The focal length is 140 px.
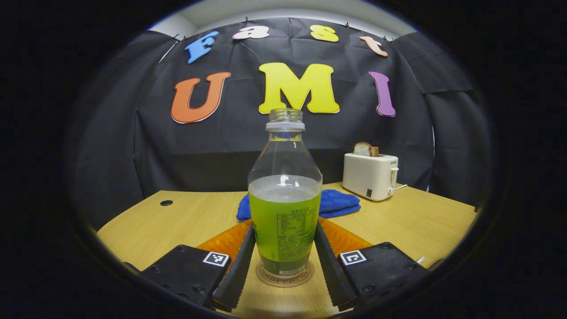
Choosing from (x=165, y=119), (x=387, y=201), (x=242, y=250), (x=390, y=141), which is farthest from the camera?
(x=390, y=141)

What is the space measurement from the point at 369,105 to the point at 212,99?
0.69 m

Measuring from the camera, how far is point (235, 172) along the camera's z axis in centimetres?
50.1

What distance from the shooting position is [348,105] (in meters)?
0.52

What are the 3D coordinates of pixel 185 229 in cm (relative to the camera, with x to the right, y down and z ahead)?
(-22.8, 17.8, 23.8)

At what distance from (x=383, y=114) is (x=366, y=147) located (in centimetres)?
29.9

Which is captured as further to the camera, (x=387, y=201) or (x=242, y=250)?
(x=387, y=201)

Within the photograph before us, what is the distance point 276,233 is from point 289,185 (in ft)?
0.14

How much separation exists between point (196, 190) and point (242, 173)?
22.3cm

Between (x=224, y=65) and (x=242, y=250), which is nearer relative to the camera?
(x=242, y=250)

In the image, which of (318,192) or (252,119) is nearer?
(318,192)

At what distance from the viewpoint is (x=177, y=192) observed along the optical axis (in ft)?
1.52

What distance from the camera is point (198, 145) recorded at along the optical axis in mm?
471

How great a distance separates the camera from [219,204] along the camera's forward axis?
403 mm

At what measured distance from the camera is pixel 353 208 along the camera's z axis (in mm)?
335

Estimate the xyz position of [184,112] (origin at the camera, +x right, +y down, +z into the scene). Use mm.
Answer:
(-408, -235, 455)

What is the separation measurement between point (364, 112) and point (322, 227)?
0.63 m

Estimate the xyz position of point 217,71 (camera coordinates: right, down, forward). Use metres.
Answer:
(-0.289, -0.456, 0.459)

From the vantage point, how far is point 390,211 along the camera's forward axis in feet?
0.96

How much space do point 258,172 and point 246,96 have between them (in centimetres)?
49.3

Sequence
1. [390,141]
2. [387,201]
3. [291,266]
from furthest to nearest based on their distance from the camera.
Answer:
1. [390,141]
2. [387,201]
3. [291,266]

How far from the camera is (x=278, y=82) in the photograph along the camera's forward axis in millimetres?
477

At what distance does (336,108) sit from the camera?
1.698 ft
